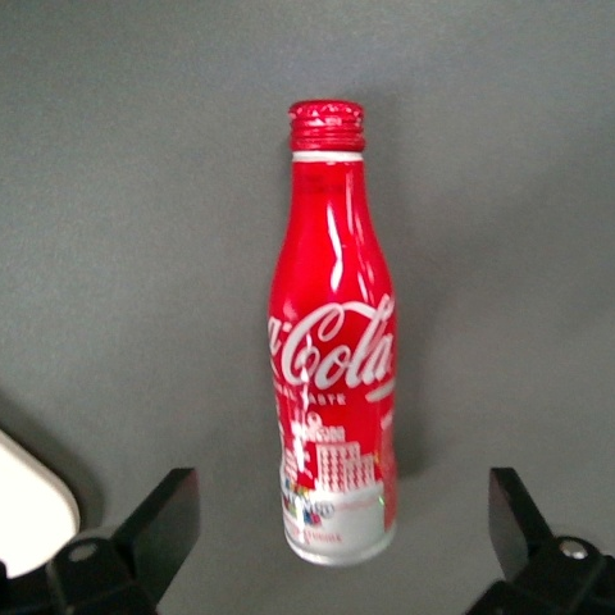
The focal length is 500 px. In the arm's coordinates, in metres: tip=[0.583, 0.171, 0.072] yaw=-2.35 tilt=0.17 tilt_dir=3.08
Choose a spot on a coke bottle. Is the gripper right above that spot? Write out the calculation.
Coke bottle: pixel (333, 346)
Where the gripper would land: (334, 425)
Offset right in the picture ≈ 0.001 m
Offset up in the picture ≈ 0.032 m
Picture right, in the arm's axes = (cos(yaw), sin(yaw)) = (cos(-2.35), sin(-2.35)) = (-0.703, -0.711)
Picture up, in the arm's axes = (-sin(yaw), cos(yaw)) = (0.711, -0.703)
Move = offset right × picture right + offset up × picture up = 0.001 × (-0.703, -0.711) + 0.032 × (0.711, -0.703) = (0.022, -0.023) m
Target = tip + move = (0.583, 0.171) + (0.022, -0.023) = (0.605, 0.148) m
Length of the move = √(0.022² + (-0.023)²) = 0.032 m
Lined up (within 0.02 m)? 0.032 ≥ 0.02, so no
